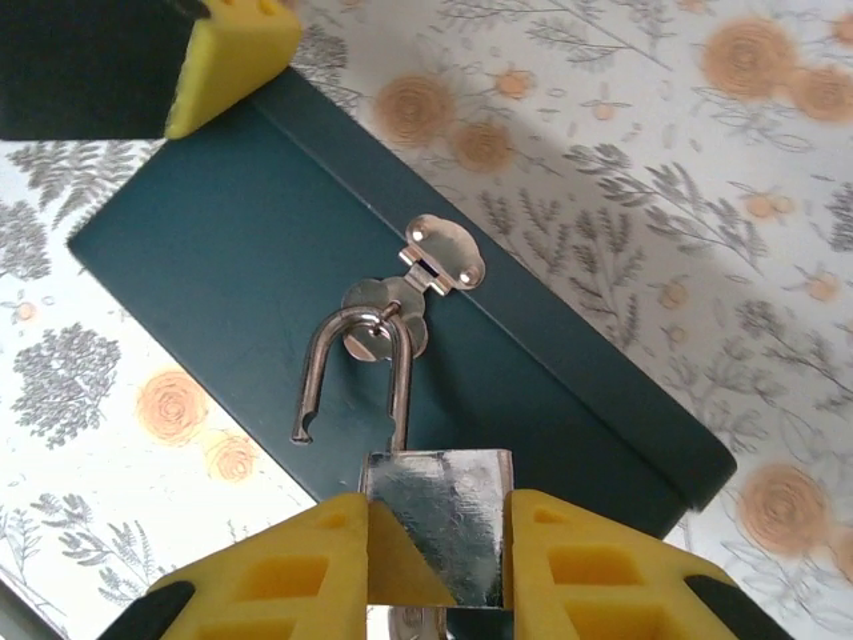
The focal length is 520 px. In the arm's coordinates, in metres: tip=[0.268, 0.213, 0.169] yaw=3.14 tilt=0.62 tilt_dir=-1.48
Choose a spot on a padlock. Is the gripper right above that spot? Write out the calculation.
Padlock: at (437, 500)
Where the gripper would land: (437, 518)
Gap right in the picture ≈ 0.000 m
Gap up in the picture ≈ 0.003 m
Picture right, in the arm's axes = (cos(yaw), sin(yaw)) = (cos(3.14), sin(3.14)) = (-1.000, 0.002)
Picture up, in the arm's axes = (-sin(yaw), cos(yaw)) = (-0.002, -1.000)
Move = gap right × picture right + gap up × picture up = 0.000 × (-1.000, 0.002) + 0.003 × (-0.002, -1.000) = (0.000, -0.003) m
Target = tip + move = (0.268, 0.213) + (0.000, -0.003) = (0.268, 0.210) m
Length of the move = √(0.000² + (-0.003)²) = 0.003 m
Lined up (within 0.02 m)? 0.003 < 0.02, so yes
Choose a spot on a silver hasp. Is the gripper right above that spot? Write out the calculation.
Silver hasp: at (444, 254)
Where the gripper would land: (437, 518)
Gap right in the picture ≈ 0.002 m
Gap up in the picture ≈ 0.056 m
Picture right, in the arm's axes = (cos(yaw), sin(yaw)) = (cos(3.14), sin(3.14)) = (-1.000, 0.002)
Picture up, in the arm's axes = (-sin(yaw), cos(yaw)) = (-0.002, -1.000)
Move = gap right × picture right + gap up × picture up = 0.002 × (-1.000, 0.002) + 0.056 × (-0.002, -1.000) = (-0.002, -0.056) m
Target = tip + move = (0.268, 0.213) + (-0.002, -0.056) = (0.266, 0.157) m
Length of the move = √((-0.002)² + (-0.056)²) = 0.056 m
Lined up (within 0.02 m)? 0.056 ≥ 0.02, so no
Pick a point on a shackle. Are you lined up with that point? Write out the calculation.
Shackle: at (349, 367)
Where the gripper would land: (437, 518)
Gap right in the picture ≈ -0.022 m
Gap up in the picture ≈ 0.030 m
Picture right, in the arm's axes = (cos(yaw), sin(yaw)) = (cos(3.14), sin(3.14)) = (-1.000, 0.002)
Picture up, in the arm's axes = (-sin(yaw), cos(yaw)) = (-0.002, -1.000)
Move = gap right × picture right + gap up × picture up = -0.022 × (-1.000, 0.002) + 0.030 × (-0.002, -1.000) = (0.022, -0.030) m
Target = tip + move = (0.268, 0.213) + (0.022, -0.030) = (0.290, 0.183) m
Length of the move = √(0.022² + (-0.030)²) = 0.037 m
Lined up (within 0.02 m)? 0.037 ≥ 0.02, so no
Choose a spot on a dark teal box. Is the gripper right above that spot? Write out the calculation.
Dark teal box: at (227, 254)
Where the gripper would land: (437, 518)
Gap right in the picture ≈ -0.055 m
Gap up in the picture ≈ 0.060 m
Picture right, in the arm's axes = (cos(yaw), sin(yaw)) = (cos(3.14), sin(3.14)) = (-1.000, 0.002)
Picture up, in the arm's axes = (-sin(yaw), cos(yaw)) = (-0.002, -1.000)
Move = gap right × picture right + gap up × picture up = -0.055 × (-1.000, 0.002) + 0.060 × (-0.002, -1.000) = (0.055, -0.060) m
Target = tip + move = (0.268, 0.213) + (0.055, -0.060) = (0.323, 0.153) m
Length of the move = √(0.055² + (-0.060)²) = 0.081 m
Lined up (within 0.02 m)? 0.081 ≥ 0.02, so no
